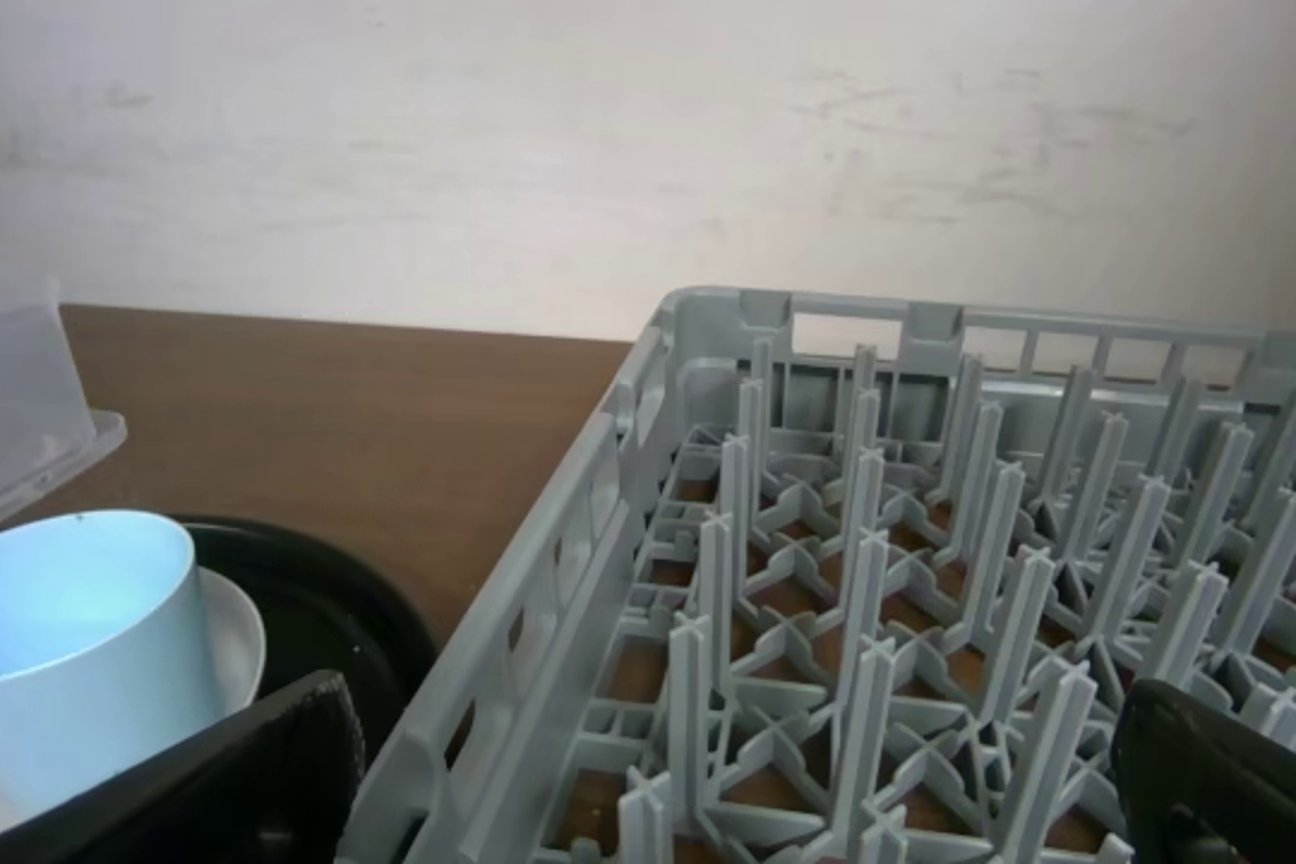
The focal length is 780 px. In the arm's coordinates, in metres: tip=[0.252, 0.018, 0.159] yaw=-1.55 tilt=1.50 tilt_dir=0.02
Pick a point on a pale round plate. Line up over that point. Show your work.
Pale round plate: at (238, 639)
Where the gripper would land: below the picture
Gap right in the picture ~ -0.192 m
Gap up in the picture ~ 0.161 m
Picture right, in the arm's axes = (cos(yaw), sin(yaw)) = (cos(-1.55), sin(-1.55)) = (0.021, -1.000)
Picture up, in the arm's axes = (-sin(yaw), cos(yaw)) = (1.000, 0.021)
Move = gap right * picture right + gap up * picture up = -0.192 * (0.021, -1.000) + 0.161 * (1.000, 0.021) = (0.157, 0.195) m
Goal = tip + move = (0.252, 0.018) + (0.157, 0.195) = (0.409, 0.213) m
Distance to move = sqrt(0.157**2 + 0.195**2) = 0.250 m
Lined up already (within 0.02 m)? 0.250 >= 0.02, so no
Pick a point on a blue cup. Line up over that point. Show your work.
Blue cup: at (90, 670)
Where the gripper would land: below the picture
Gap right in the picture ~ -0.172 m
Gap up in the picture ~ 0.085 m
Picture right, in the arm's axes = (cos(yaw), sin(yaw)) = (cos(-1.55), sin(-1.55)) = (0.021, -1.000)
Picture up, in the arm's axes = (-sin(yaw), cos(yaw)) = (1.000, 0.021)
Move = gap right * picture right + gap up * picture up = -0.172 * (0.021, -1.000) + 0.085 * (1.000, 0.021) = (0.081, 0.174) m
Goal = tip + move = (0.252, 0.018) + (0.081, 0.174) = (0.333, 0.192) m
Distance to move = sqrt(0.081**2 + 0.174**2) = 0.192 m
Lined up already (within 0.02 m)? 0.192 >= 0.02, so no
